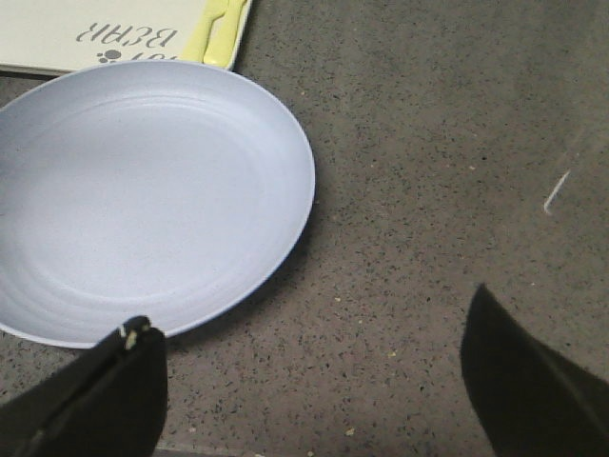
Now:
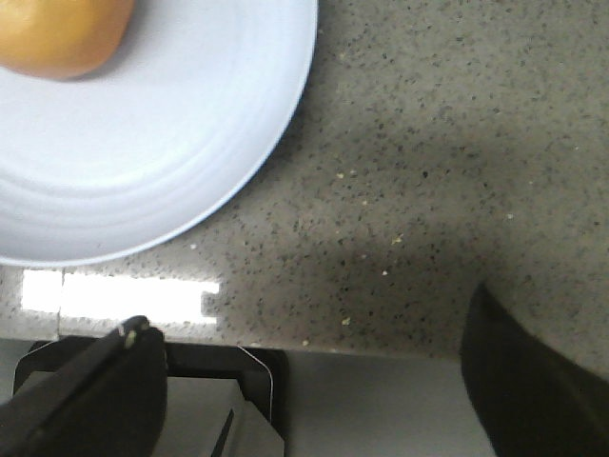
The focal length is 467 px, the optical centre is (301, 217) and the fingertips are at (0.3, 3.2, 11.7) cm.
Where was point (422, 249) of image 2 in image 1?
[416, 364]
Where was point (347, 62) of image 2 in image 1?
[339, 221]
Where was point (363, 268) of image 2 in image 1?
[364, 380]
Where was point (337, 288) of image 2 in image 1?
[340, 399]
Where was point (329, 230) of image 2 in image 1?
[331, 345]
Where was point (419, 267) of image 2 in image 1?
[415, 380]
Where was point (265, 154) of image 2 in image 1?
[273, 269]
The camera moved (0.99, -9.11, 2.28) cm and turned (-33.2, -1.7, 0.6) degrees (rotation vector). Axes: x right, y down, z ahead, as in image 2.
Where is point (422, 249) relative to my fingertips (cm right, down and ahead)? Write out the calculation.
Match in image 1: (416, 364)
Lens distortion: small
Corrected for the turn = (416, 364) rotated by (33.2, 1.7, -0.6) degrees = (430, 84)
Shift in y = 84 - 249 = -165 px
Pixels from centre = 84 - 217 = -133 px
Depth = (focal length · move down - pixels from centre · move ahead) / shift = (467 · (-9.11) - (-133) · 2.28) / (-165) = (-4254.37 - (-303.24)) / (-165) = -3951.13 / (-165) = 23.9 cm
Right of the camera = (x - centre x) · depth / focal length = (422 - 301) · 23.9 / 467 = 6.2 cm
Down from the camera = (y - centre y) · depth / focal length = (249 - 217) · 23.9 / 467 = 1.6 cm
Offset = (right, down, depth) - fingertips = (6.2, 1.6, 23.9) - (0.3, 3.2, 11.7) = (5.9, -1.6, 12.2) cm
Would closing now pinch that exact spot? no
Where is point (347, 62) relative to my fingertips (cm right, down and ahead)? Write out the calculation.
Match in image 1: (339, 221)
Lens distortion: small
Corrected for the turn = (339, 221) rotated by (33.2, 1.7, -0.6) degrees = (360, -84)
Shift in y = -84 - 62 = -146 px
Pixels from centre = -84 - 217 = -301 px
Depth = (focal length · move down - pixels from centre · move ahead) / shift = (467 · (-9.11) - (-301) · 2.28) / (-146) = (-4254.37 - (-686.28)) / (-146) = -3568.09 / (-146) = 24.4 cm
Right of the camera = (x - centre x) · depth / focal length = (347 - 301) · 24.4 / 467 = 2.4 cm
Down from the camera = (y - centre y) · depth / focal length = (62 - 217) · 24.4 / 467 = -8.1 cm
Offset = (right, down, depth) - fingertips = (2.4, -8.1, 24.4) - (0.3, 3.2, 11.7) = (2.1, -11.3, 12.7) cm
Would closing now pinch that exact spot? no
